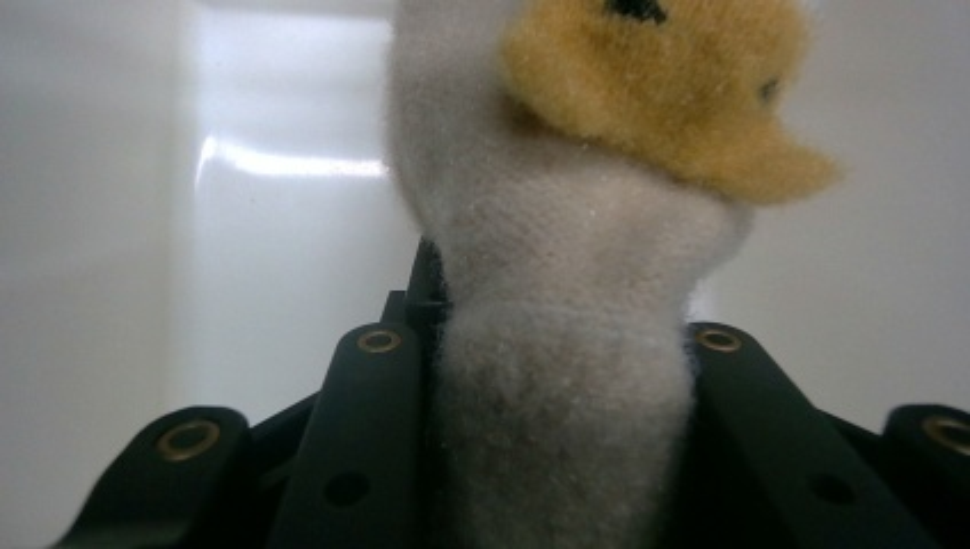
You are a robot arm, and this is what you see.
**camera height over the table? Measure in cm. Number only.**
16.7

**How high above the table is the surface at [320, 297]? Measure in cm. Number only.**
0.0

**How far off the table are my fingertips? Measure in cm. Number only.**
6.5

